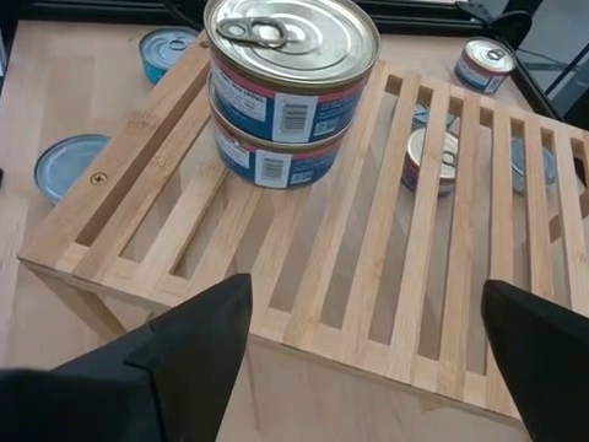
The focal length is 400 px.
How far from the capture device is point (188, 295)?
204 millimetres

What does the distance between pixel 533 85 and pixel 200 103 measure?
0.588 metres

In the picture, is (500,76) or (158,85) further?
(500,76)

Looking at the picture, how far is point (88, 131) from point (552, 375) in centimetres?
50.3

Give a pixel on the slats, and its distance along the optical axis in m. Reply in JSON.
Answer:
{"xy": [432, 160], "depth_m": 0.281}

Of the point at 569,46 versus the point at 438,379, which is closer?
the point at 438,379

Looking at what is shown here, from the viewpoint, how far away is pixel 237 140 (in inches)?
8.37

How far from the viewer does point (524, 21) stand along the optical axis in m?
0.683

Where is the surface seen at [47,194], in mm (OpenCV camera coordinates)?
(-227, -24, 388)

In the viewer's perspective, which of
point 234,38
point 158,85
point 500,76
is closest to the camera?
point 234,38

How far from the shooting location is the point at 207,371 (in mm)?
78

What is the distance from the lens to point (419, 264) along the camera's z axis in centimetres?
23.1

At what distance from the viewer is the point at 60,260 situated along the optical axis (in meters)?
0.205

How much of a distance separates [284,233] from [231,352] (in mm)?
142

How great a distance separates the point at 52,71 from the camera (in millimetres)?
512

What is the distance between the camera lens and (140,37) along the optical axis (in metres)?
0.568

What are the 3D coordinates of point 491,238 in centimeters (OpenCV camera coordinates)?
(13.0, 1.2, 24.9)

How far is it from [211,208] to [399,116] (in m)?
0.162
